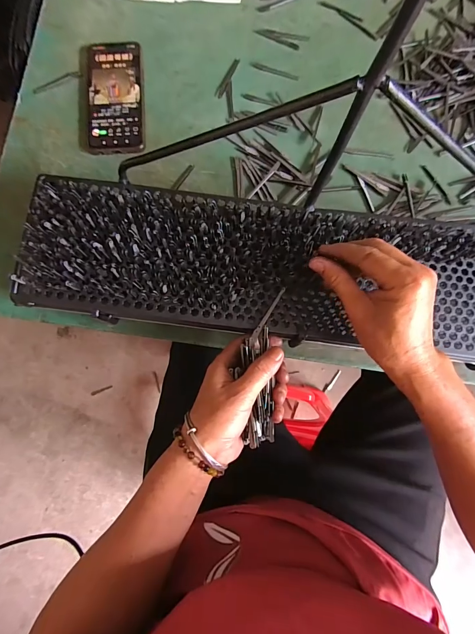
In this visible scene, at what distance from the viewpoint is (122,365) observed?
0.98 meters

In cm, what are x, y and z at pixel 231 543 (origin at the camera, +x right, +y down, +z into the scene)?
(-0.6, 22.4, 31.6)

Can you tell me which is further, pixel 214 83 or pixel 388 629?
pixel 214 83

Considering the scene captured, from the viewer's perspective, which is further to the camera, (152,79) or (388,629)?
(152,79)

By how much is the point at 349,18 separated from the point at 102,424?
1.08m

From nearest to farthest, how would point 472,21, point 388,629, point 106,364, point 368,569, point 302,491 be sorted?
point 388,629 → point 368,569 → point 302,491 → point 472,21 → point 106,364

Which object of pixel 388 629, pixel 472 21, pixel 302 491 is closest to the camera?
pixel 388 629

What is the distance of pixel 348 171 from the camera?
0.42m

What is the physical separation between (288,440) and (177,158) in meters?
0.41

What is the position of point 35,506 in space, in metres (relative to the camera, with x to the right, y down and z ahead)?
(-0.603, 0.565, 0.949)

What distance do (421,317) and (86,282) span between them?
0.31 metres

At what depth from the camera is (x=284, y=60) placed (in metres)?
0.45

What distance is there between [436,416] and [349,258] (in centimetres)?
14.3

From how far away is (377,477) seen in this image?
0.40 meters

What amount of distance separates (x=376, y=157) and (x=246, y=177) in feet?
0.58

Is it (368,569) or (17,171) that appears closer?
(368,569)

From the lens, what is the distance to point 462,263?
0.34 m

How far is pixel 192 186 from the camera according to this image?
0.42 meters

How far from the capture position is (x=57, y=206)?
32.9 cm

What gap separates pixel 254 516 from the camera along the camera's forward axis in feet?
1.09

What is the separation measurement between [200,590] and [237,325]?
0.23m

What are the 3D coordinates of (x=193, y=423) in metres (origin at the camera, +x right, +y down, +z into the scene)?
(-0.037, 0.091, 0.274)

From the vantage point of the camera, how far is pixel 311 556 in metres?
0.30
